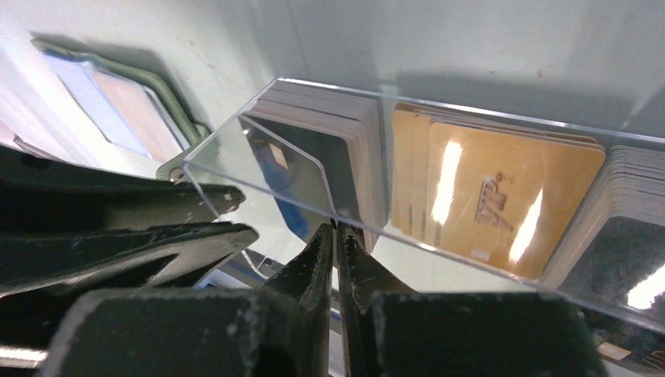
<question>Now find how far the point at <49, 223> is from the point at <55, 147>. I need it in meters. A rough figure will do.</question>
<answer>0.51 m</answer>
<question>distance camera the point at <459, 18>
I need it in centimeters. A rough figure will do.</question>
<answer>10 cm</answer>
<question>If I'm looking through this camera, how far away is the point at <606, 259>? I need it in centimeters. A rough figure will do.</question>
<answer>10 cm</answer>
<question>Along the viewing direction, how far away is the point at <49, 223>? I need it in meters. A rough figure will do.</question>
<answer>0.13 m</answer>
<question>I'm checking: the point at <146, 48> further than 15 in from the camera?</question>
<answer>nope</answer>
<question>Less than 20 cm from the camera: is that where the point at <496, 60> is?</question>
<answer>yep</answer>
